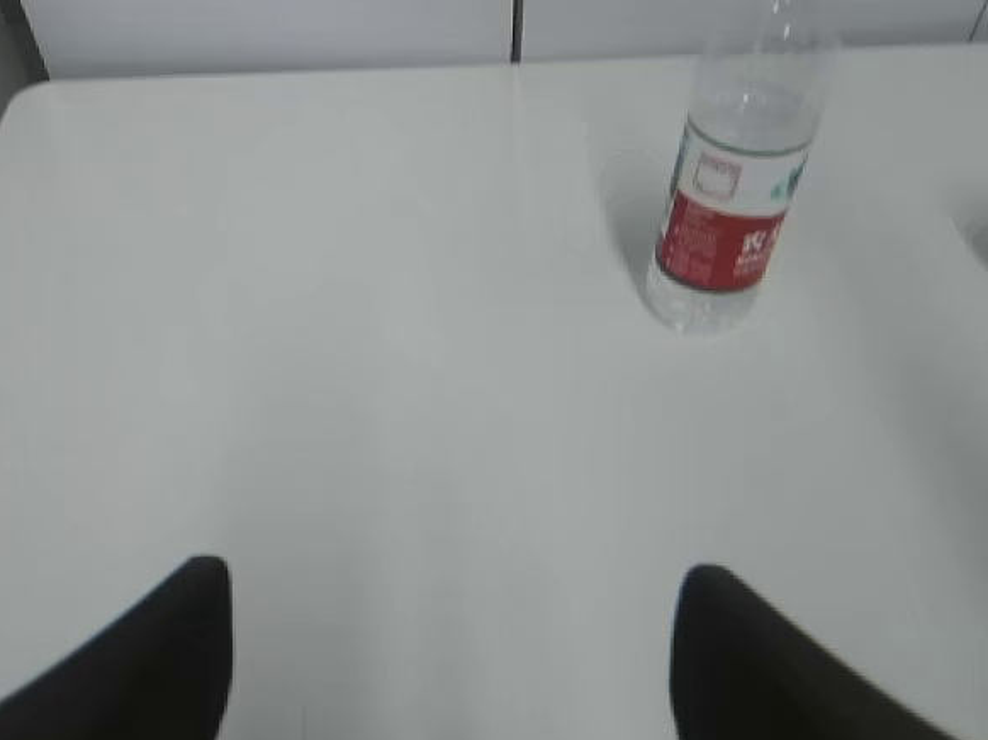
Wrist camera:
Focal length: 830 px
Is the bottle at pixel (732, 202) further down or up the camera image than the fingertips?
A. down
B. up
B
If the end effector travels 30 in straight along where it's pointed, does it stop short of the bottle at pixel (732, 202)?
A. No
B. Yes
A
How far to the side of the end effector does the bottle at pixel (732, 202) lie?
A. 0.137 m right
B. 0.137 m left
A
